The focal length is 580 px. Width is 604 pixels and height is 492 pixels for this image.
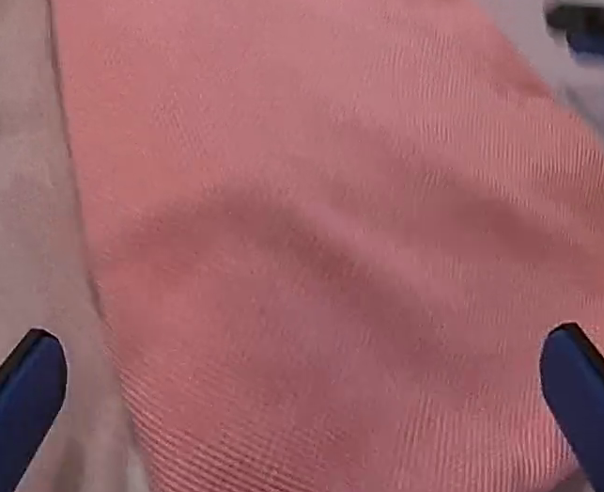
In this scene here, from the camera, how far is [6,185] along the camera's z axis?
0.149 m

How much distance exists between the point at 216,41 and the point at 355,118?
0.049 meters

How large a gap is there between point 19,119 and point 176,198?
0.219 ft

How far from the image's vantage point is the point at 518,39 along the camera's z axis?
28.3 centimetres

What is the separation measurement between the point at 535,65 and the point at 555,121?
0.327ft

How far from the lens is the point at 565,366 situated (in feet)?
0.337

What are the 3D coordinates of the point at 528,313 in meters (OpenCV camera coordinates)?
(0.065, 0.021, 0.157)

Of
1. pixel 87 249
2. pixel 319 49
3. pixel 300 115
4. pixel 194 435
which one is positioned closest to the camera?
pixel 194 435

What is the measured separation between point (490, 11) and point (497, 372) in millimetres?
225

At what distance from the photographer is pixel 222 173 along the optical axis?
0.472 ft

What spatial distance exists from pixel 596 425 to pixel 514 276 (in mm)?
78

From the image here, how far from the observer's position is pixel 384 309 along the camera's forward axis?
142 mm

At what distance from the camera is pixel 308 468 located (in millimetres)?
118

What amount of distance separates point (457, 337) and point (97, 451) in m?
0.093

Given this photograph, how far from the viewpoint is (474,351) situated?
0.146m

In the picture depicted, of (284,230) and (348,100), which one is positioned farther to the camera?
(348,100)

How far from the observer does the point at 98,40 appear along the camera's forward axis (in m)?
0.164

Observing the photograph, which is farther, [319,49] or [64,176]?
[319,49]

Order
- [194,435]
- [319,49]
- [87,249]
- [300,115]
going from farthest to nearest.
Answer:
[319,49], [300,115], [87,249], [194,435]

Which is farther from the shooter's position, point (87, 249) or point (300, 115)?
point (300, 115)

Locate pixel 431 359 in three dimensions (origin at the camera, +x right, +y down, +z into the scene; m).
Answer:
(0.032, 0.029, 0.141)

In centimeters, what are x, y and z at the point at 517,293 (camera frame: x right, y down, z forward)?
(6.2, 1.5, 16.0)

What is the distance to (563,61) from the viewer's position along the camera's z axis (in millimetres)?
285
